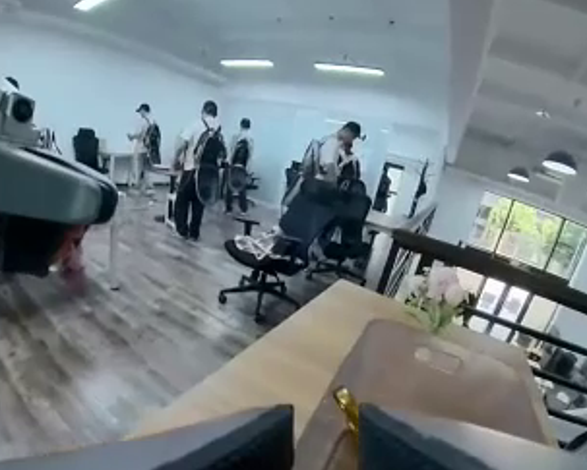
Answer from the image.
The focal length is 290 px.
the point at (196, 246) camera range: 340.9 centimetres.
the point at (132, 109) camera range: 523.3 centimetres.
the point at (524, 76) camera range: 345.5 centimetres.
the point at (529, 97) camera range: 387.0 centimetres.
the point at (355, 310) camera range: 96.8 centimetres.
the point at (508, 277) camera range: 101.4 centimetres.
